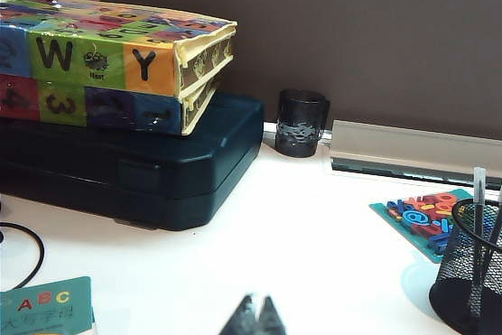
What should the robot do to move the dark mug @ (303, 108) to where the pen container @ (482, 291) is? Give the distances along the camera's left/right, up/down and forward/back. In metres, please.
right by 0.147m / down by 0.185m / back by 0.308m
I need to know whether the dark mug @ (303, 108) is too wide for fingers that open to 0.036m. Is it? True or false?
true
